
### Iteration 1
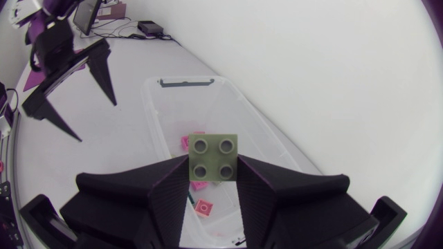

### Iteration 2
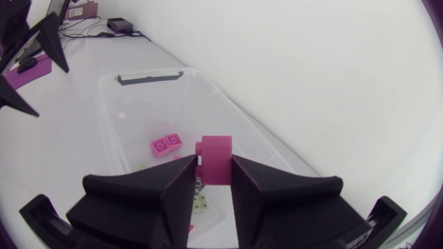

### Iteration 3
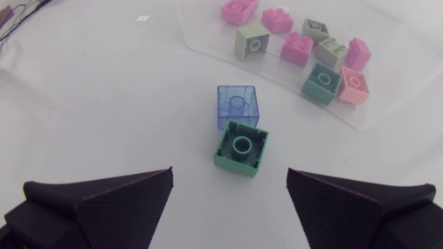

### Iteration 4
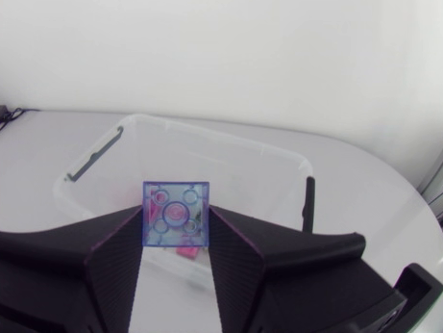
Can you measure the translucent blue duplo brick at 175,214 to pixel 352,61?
about 62.4cm
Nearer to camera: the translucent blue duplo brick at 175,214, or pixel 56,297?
pixel 56,297
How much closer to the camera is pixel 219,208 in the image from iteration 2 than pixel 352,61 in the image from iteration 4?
19.5cm
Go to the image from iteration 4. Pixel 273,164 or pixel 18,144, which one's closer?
pixel 273,164
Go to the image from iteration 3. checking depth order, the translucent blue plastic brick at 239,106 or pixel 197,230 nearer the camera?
pixel 197,230
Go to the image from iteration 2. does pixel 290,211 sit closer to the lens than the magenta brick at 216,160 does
yes
